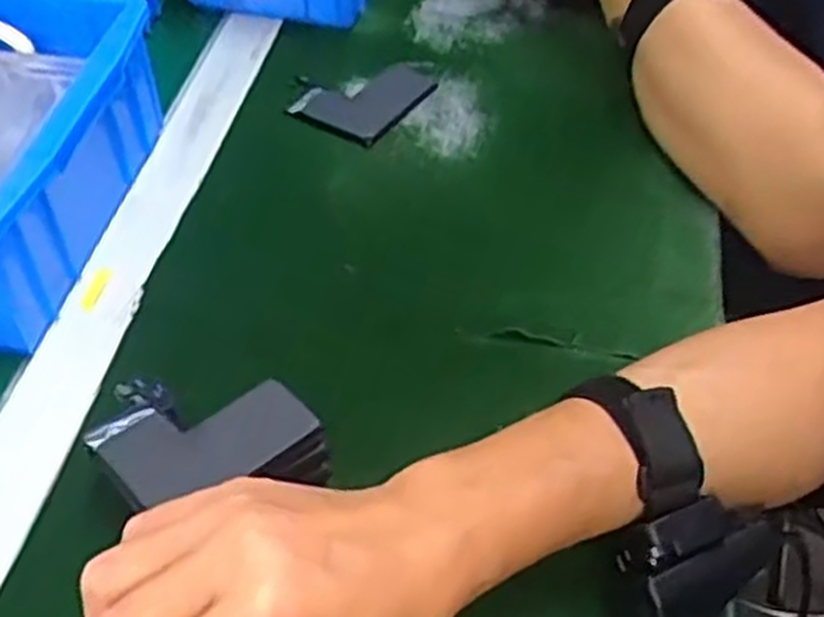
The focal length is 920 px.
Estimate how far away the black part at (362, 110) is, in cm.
62.7
